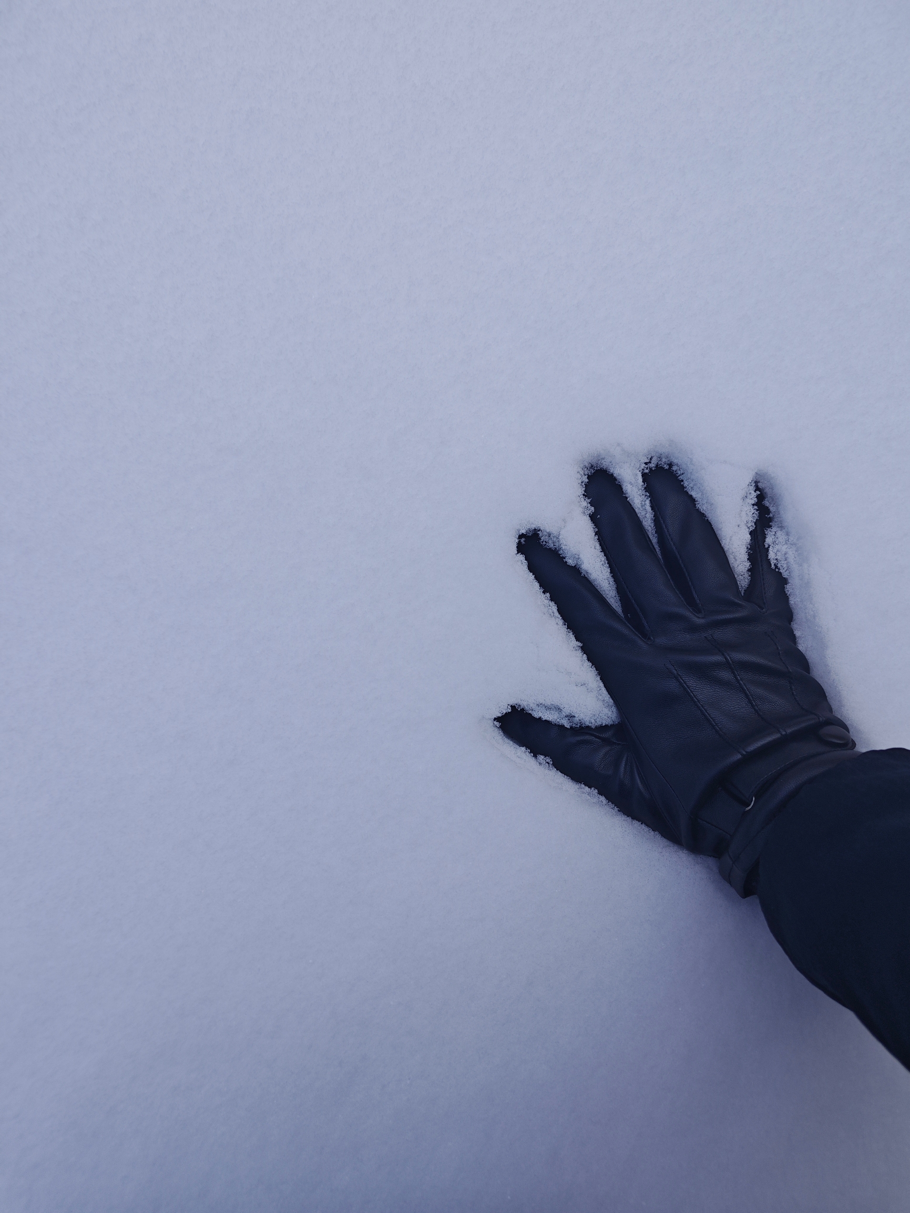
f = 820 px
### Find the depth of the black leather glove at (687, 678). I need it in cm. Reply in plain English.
Measured from the camera, the black leather glove at (687, 678) is 44.4cm away.

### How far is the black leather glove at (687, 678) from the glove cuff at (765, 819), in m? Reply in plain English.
Between the black leather glove at (687, 678) and the glove cuff at (765, 819), the distance is 0.081m.

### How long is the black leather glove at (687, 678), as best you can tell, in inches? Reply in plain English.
Measured end to end, the black leather glove at (687, 678) is approximately 9.7in.

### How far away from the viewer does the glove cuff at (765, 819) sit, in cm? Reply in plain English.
The depth of the glove cuff at (765, 819) is 40.7cm.

